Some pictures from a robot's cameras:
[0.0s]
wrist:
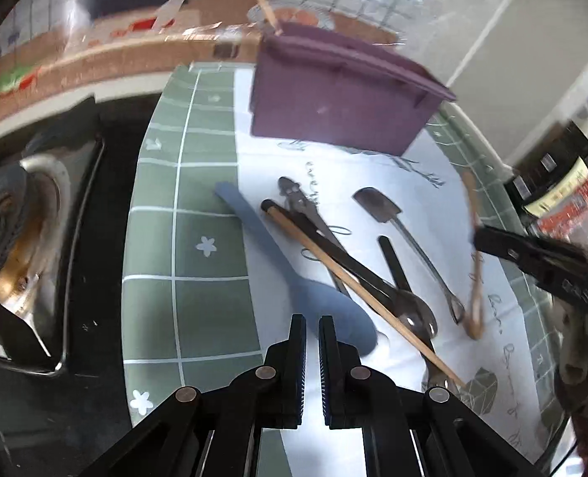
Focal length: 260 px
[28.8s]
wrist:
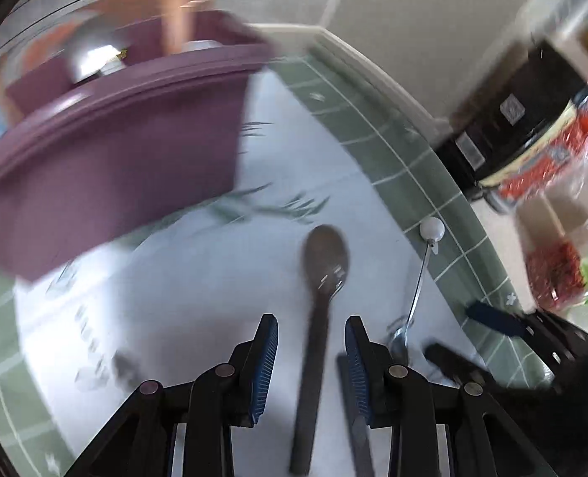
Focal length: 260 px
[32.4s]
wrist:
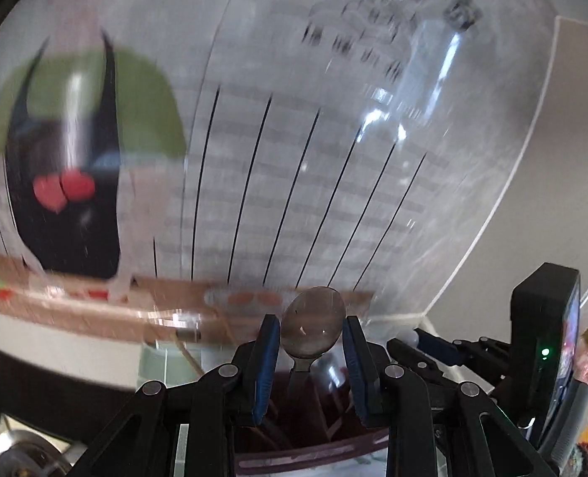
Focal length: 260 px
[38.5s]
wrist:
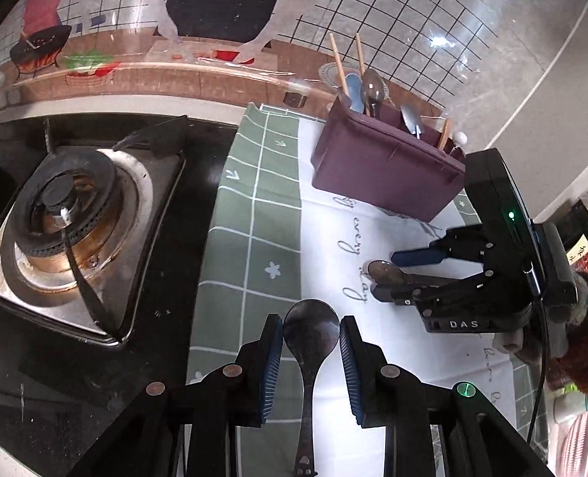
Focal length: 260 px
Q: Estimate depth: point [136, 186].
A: 20.8 cm
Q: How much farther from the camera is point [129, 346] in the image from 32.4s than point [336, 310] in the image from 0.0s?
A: 11.9 cm
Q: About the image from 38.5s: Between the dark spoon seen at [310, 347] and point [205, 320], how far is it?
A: 8.1 cm
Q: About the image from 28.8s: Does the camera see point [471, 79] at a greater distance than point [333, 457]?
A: Yes
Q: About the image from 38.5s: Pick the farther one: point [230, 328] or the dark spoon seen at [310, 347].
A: Point [230, 328]
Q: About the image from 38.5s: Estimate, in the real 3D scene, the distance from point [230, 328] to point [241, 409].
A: 11.0 cm
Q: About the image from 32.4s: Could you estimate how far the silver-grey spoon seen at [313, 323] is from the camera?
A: 12.6 cm
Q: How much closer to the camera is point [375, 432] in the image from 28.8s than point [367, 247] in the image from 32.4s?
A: 16.2 cm
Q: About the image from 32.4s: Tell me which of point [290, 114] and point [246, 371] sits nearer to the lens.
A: Point [246, 371]
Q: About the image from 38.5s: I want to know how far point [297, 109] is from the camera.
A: 36.5 cm
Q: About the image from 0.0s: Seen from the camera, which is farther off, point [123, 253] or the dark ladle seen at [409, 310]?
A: The dark ladle seen at [409, 310]
